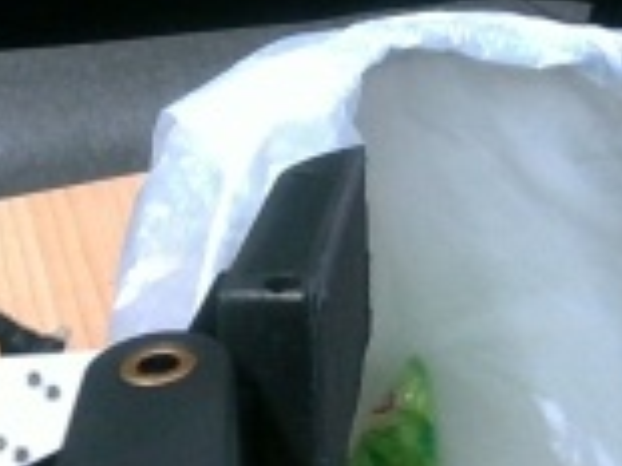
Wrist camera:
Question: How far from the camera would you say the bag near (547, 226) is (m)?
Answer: 0.292

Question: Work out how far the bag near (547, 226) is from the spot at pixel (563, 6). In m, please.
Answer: 1.349

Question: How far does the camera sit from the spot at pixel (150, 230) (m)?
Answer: 0.184

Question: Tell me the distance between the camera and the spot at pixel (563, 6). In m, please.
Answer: 1.521

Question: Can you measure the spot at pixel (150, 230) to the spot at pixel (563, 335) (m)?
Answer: 0.188

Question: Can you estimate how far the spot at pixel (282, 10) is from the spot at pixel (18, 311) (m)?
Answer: 1.043

